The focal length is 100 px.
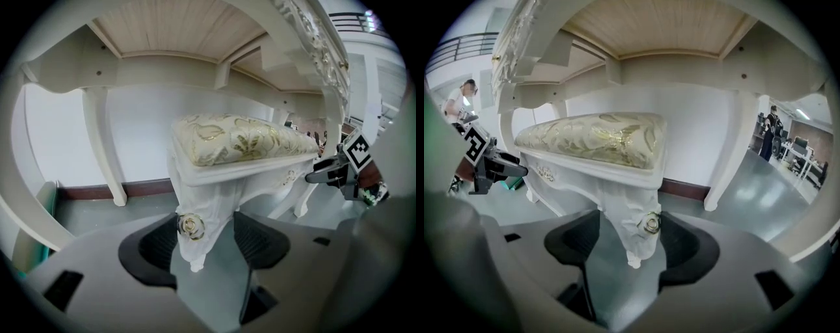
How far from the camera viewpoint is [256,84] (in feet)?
1.07

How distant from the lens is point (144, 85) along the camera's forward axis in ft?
0.89

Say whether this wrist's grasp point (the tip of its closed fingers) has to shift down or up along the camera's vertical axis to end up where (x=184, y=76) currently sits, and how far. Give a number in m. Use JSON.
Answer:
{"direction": "up", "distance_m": 0.369}

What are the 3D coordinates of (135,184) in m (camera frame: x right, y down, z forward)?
(-0.395, 0.099, 0.471)

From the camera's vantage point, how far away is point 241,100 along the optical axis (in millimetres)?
438

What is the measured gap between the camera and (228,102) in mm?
429

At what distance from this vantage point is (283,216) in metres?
0.46

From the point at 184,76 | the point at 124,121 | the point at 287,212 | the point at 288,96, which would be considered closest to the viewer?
the point at 184,76

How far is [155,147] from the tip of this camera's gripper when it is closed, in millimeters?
434

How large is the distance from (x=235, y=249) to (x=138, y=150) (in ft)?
1.97

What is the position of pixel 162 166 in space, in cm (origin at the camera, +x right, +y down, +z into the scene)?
(-23.4, -0.2, 48.9)

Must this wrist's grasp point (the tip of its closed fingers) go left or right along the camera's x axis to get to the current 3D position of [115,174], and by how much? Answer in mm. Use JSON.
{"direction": "left", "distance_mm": 457}

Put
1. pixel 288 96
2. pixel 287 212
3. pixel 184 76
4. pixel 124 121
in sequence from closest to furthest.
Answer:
pixel 184 76
pixel 124 121
pixel 288 96
pixel 287 212

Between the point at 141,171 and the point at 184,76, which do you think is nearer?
the point at 184,76

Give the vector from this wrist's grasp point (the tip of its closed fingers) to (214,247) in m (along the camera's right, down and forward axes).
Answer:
(0.020, 0.264, 0.207)

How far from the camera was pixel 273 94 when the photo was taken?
0.37 meters

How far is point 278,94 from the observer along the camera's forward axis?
367mm

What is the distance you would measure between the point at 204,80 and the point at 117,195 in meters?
0.66

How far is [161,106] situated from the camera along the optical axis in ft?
1.14

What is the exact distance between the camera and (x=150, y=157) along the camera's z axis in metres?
0.45

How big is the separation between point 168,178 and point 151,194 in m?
0.15

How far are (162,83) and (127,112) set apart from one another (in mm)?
187

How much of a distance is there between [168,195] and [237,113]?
602mm

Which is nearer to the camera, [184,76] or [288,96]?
[184,76]

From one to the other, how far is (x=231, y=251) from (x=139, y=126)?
0.64m

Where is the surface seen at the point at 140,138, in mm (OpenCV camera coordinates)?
(-298, -128, 386)
